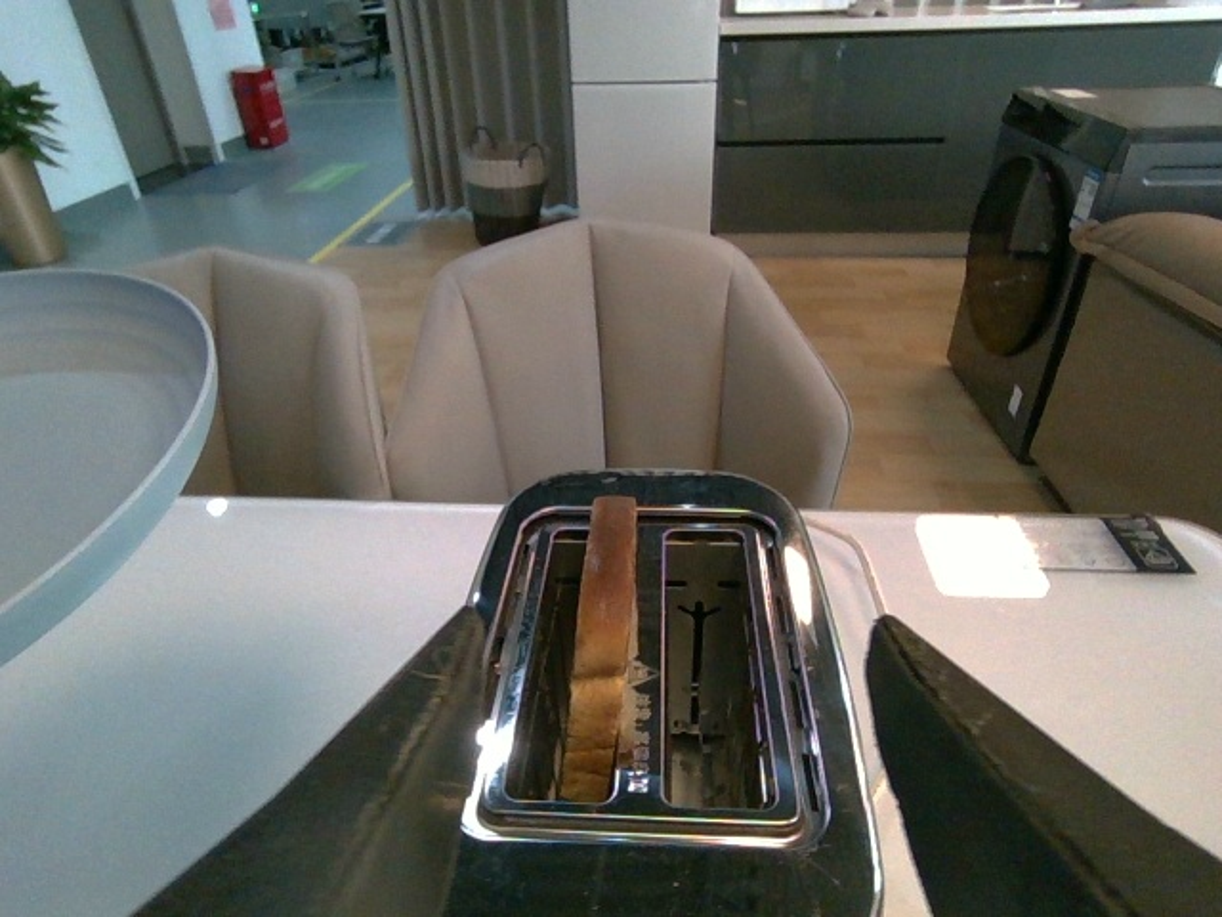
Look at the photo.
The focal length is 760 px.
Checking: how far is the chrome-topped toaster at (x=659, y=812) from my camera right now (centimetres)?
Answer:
24.1 cm
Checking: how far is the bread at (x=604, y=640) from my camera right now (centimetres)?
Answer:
26.6 cm
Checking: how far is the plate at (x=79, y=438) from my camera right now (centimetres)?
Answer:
25.1 cm
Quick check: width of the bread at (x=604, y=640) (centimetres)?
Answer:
1.9 cm
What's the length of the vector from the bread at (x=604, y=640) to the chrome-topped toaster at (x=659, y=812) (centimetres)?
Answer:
5.8 cm
